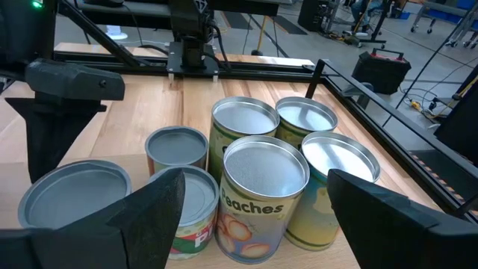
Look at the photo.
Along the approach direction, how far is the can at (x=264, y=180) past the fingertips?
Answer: roughly 6.0cm
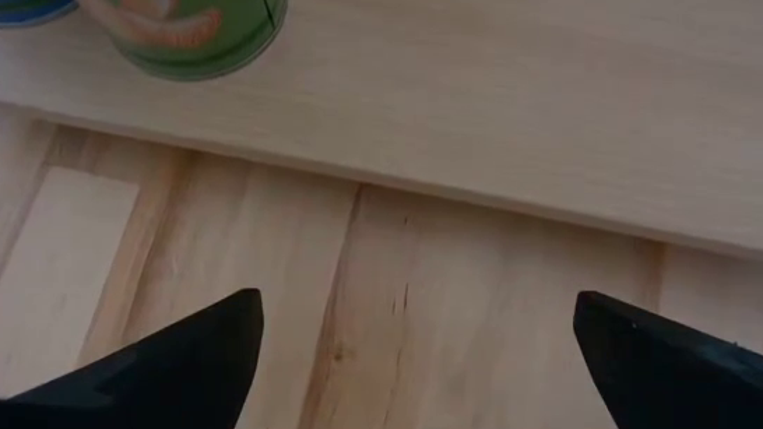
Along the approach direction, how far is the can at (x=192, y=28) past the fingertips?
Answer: roughly 6.0cm
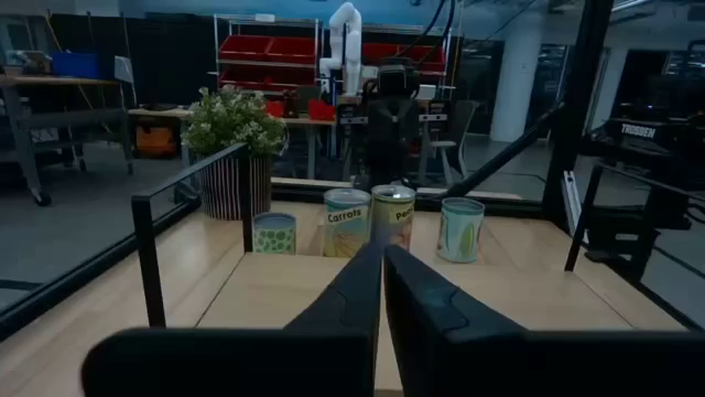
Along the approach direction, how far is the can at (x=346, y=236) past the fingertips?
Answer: roughly 37.4cm
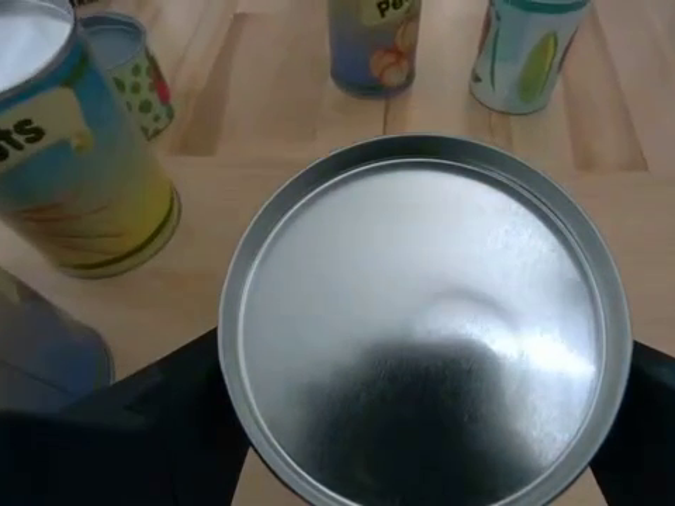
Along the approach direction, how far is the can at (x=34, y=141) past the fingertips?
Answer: roughly 5.3cm
